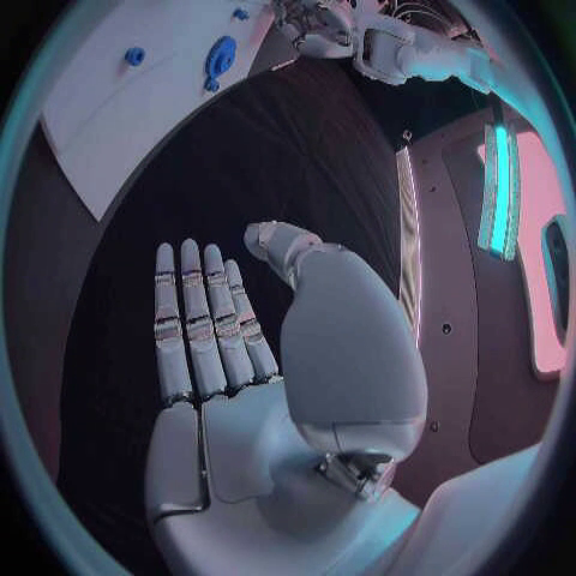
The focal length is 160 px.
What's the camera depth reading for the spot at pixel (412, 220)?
5.0 feet
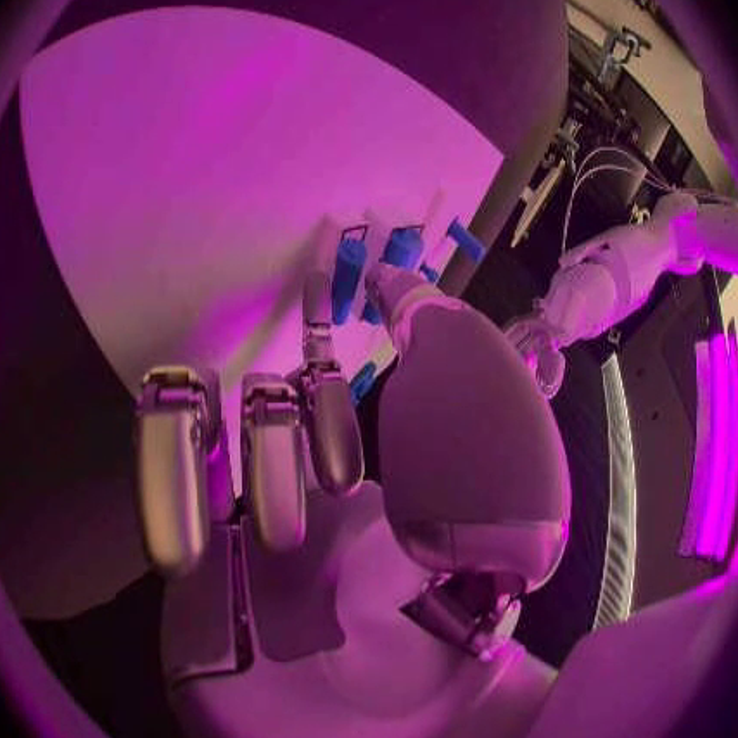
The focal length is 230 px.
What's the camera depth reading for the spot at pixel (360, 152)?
0.3 feet
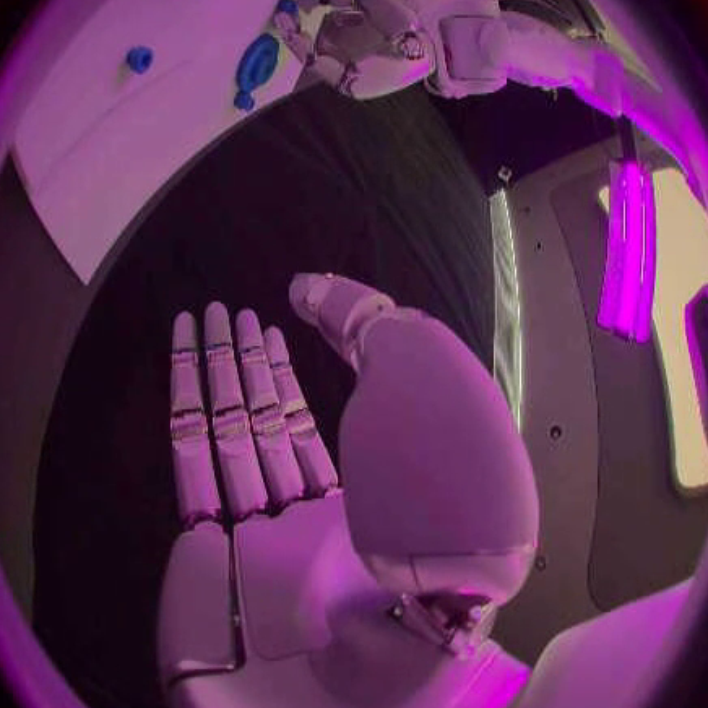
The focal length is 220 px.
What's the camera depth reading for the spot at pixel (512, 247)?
5.6 feet
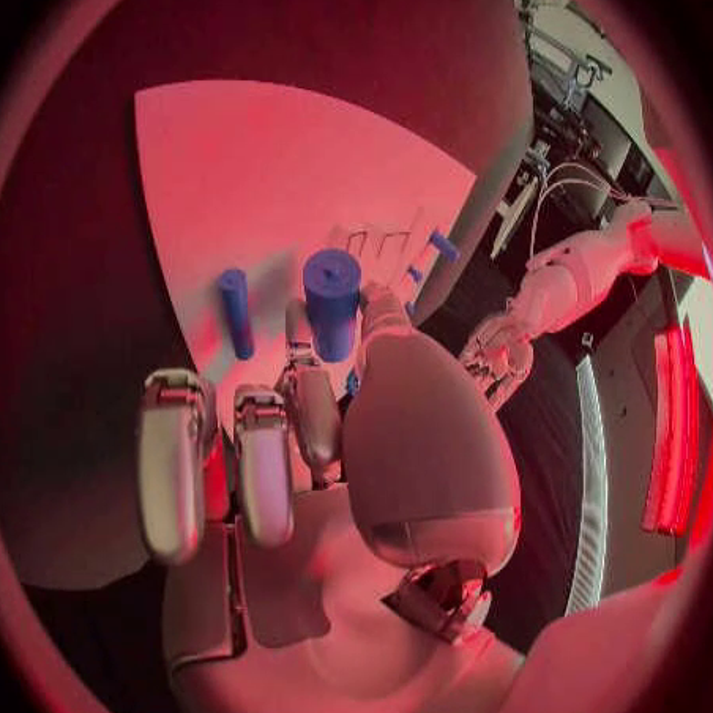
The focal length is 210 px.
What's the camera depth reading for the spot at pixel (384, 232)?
0.5 feet
